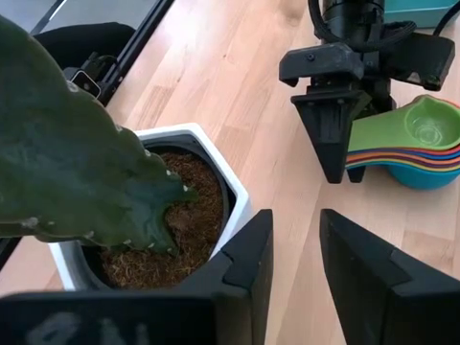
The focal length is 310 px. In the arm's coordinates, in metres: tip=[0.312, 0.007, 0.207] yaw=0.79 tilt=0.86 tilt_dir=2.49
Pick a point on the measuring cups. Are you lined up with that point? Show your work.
Measuring cups: at (424, 144)
Spot straight below the gripper: (313, 293)
Error right in the image ≈ 0.107 m
Error up in the image ≈ 0.115 m
Image right, in the arm's axes = (cos(yaw), sin(yaw)) = (cos(0.79), sin(0.79)) = (0.704, 0.710)
Image up, in the arm's axes = (-sin(yaw), cos(yaw)) = (-0.710, 0.704)
Move = error right × image right + error up × image up = 0.107 × (0.704, 0.710) + 0.115 × (-0.710, 0.704) = (-0.006, 0.157) m
Target = tip + move = (0.312, 0.007) + (-0.006, 0.157) = (0.306, 0.164) m
Length of the move = √((-0.006)² + 0.157²) = 0.157 m
Lined up (within 0.02 m)? 0.157 ≥ 0.02, so no
